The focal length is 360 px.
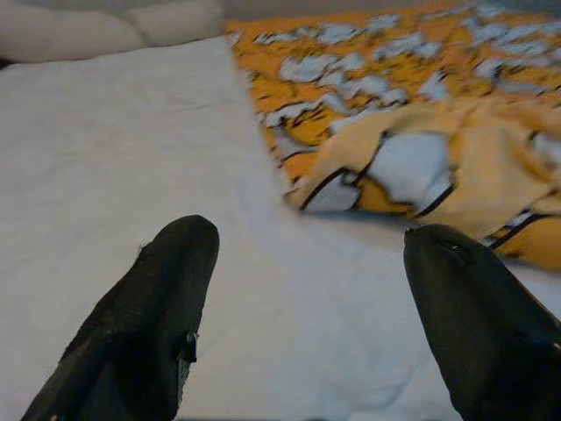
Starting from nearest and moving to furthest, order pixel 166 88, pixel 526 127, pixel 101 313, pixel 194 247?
1. pixel 101 313
2. pixel 194 247
3. pixel 526 127
4. pixel 166 88

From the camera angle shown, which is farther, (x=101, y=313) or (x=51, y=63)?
(x=51, y=63)

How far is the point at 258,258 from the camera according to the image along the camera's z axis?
37.4 centimetres

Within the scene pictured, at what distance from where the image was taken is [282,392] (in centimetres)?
28.4

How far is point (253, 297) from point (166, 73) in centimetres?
73.5

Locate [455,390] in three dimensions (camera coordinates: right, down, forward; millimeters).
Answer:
(37, 38, 75)

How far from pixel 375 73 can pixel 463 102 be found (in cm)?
27.4

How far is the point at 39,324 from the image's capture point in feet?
1.11

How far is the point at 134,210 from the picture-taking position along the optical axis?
0.46m

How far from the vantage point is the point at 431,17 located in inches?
42.26

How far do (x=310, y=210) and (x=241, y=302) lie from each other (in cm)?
13.3

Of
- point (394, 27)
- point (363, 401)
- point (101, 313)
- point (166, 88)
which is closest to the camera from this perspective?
point (101, 313)

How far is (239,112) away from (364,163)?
363 mm

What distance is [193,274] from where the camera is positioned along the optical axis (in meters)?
0.08

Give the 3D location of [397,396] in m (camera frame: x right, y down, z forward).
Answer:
(0.092, 0.147, 0.284)

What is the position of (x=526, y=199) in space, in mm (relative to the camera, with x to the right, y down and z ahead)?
(231, -12, 334)

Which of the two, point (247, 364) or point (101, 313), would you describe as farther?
point (247, 364)

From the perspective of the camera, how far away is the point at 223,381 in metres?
0.29

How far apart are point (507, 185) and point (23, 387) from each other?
1.534 feet

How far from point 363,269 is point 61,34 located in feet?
3.72

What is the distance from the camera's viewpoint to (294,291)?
34.0 centimetres

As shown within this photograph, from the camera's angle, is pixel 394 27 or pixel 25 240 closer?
pixel 25 240

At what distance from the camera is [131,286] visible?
2.62 inches
